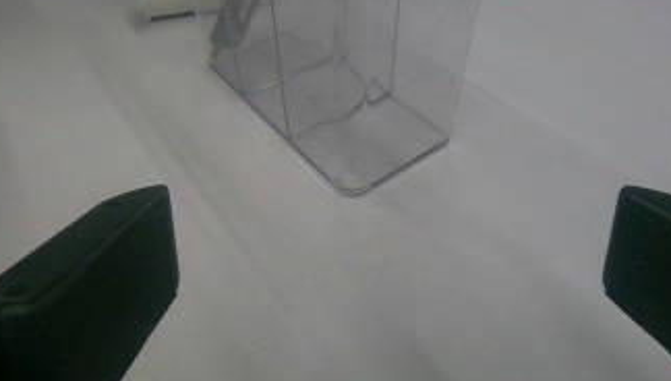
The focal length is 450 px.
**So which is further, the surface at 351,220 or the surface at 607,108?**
The surface at 607,108

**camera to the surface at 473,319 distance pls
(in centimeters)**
14.2 centimetres

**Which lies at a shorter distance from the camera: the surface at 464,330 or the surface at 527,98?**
The surface at 464,330

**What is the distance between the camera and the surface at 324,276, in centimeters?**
15.3 centimetres

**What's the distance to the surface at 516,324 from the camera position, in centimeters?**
14.1 centimetres

